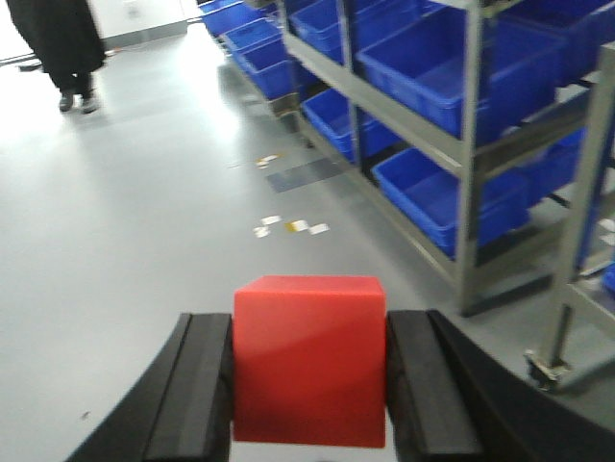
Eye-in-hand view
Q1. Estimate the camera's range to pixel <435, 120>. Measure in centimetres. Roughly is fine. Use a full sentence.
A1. In this image, the depth of pixel <435, 120> is roughly 125 centimetres.

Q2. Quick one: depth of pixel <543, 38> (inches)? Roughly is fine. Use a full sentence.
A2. Pixel <543, 38> sits 46 inches from the camera.

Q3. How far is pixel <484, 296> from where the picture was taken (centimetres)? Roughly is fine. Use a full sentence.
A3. Pixel <484, 296> is at a depth of 146 centimetres.

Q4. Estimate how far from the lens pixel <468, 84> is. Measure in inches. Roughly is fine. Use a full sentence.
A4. Along the camera's viewing axis, pixel <468, 84> is 40 inches out.

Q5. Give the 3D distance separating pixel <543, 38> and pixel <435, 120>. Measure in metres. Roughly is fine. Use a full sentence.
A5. The real-world distance between pixel <543, 38> and pixel <435, 120> is approximately 0.31 metres.

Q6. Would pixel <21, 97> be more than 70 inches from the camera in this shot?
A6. Yes.

